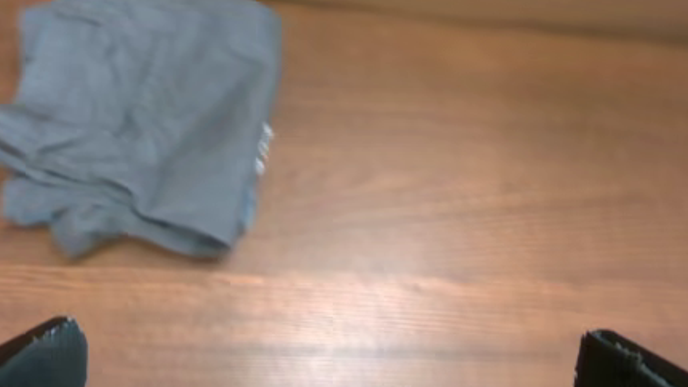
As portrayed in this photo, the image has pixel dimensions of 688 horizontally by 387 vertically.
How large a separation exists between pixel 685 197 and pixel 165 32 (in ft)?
2.194

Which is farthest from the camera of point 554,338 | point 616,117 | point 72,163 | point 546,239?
point 616,117

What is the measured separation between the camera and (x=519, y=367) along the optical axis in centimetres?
55.5

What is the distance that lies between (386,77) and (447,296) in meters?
0.287

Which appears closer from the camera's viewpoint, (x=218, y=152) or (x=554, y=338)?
(x=218, y=152)

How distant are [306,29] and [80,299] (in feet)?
1.382

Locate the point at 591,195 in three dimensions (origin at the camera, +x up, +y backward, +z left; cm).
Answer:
(-0.2, -65.4, -30.9)

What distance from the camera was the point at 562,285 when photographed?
599 millimetres

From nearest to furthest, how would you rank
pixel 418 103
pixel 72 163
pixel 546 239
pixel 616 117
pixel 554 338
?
pixel 72 163, pixel 554 338, pixel 546 239, pixel 418 103, pixel 616 117

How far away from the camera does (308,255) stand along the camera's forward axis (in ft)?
1.848

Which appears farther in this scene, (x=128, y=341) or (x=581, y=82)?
(x=581, y=82)

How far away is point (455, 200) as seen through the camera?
2.030 ft

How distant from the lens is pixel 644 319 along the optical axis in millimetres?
600

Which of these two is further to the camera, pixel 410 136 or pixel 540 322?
pixel 410 136

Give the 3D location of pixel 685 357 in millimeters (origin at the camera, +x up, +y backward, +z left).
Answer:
(-181, -589, -379)

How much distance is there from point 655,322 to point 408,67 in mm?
420

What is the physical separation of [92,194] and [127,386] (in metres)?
0.181

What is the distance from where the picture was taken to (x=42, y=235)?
1.719 ft

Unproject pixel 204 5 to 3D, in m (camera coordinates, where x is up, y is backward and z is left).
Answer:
(0.208, -0.562, 0.155)

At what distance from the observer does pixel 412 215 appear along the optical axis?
0.602 m

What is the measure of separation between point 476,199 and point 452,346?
175 millimetres

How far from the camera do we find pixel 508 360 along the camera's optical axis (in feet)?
1.821

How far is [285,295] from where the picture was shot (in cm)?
54.3
